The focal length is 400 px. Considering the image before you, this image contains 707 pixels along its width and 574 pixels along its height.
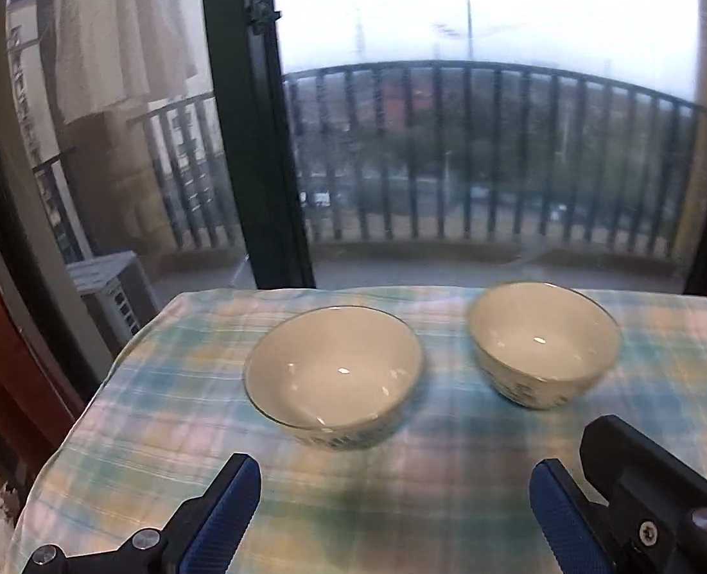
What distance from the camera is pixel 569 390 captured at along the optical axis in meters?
0.231

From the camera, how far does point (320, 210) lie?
63.7cm

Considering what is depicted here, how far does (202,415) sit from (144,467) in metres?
0.072

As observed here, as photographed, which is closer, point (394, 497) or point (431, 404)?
point (394, 497)

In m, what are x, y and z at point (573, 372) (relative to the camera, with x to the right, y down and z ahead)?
(0.184, 0.067, 0.288)

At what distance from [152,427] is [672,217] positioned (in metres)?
0.759

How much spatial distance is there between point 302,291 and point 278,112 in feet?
0.911

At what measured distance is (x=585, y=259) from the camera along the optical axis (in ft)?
1.866

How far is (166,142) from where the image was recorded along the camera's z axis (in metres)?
0.862

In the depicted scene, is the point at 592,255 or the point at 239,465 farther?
the point at 592,255

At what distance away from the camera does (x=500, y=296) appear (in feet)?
1.043

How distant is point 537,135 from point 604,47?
175 mm

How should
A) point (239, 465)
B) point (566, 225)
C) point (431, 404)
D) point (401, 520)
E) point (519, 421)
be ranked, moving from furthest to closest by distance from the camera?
point (566, 225) → point (431, 404) → point (519, 421) → point (401, 520) → point (239, 465)

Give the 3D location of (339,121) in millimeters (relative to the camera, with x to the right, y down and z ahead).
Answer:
(-25, -246, 547)

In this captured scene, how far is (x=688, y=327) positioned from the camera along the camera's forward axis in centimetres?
33.4

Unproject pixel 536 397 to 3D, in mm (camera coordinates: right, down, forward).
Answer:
(127, 75, 246)

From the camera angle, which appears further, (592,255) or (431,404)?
(592,255)

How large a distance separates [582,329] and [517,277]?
13.50 inches

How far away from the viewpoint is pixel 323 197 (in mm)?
623

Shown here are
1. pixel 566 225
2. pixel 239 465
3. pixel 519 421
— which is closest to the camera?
pixel 239 465

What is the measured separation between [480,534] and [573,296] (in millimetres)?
212

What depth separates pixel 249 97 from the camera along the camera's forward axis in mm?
481

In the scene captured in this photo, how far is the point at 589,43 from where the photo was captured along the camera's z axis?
0.389 meters
